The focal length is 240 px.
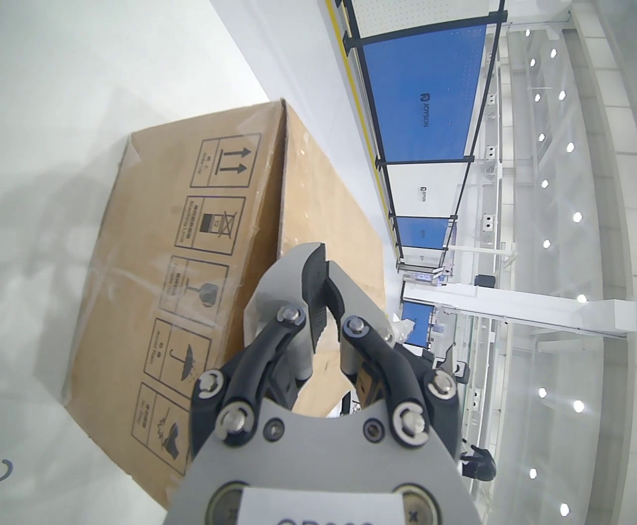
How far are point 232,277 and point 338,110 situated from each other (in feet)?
7.394

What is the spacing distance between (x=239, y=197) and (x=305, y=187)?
4.3cm

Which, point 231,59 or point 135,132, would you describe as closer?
point 135,132

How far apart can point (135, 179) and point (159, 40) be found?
14.4cm

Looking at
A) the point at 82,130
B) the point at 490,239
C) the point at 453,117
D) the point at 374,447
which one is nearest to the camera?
the point at 374,447

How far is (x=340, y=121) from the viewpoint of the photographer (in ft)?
6.663

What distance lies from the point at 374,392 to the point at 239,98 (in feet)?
1.181

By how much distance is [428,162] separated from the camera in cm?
293.5

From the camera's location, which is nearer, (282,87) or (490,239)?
(282,87)

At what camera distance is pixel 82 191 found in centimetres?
17.4

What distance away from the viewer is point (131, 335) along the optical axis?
14.5cm

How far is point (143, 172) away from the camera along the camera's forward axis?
0.574 feet

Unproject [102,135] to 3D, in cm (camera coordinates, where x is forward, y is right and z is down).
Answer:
(18.0, -18.0, -10.3)

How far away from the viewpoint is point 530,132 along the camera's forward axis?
5.083 meters

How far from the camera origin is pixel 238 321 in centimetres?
12.1

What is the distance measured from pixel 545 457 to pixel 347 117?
6.596m

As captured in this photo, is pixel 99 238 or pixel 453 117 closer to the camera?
pixel 99 238

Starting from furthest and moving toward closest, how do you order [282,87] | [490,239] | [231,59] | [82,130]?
[490,239]
[282,87]
[231,59]
[82,130]

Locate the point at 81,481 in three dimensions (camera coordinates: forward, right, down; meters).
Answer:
(0.184, -0.217, 0.195)

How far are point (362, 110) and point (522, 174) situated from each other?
504.6 cm

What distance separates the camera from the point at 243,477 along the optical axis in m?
0.049

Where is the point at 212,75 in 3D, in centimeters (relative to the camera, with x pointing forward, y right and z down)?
(25.8, -12.8, -21.2)

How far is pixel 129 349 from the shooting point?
0.474 feet
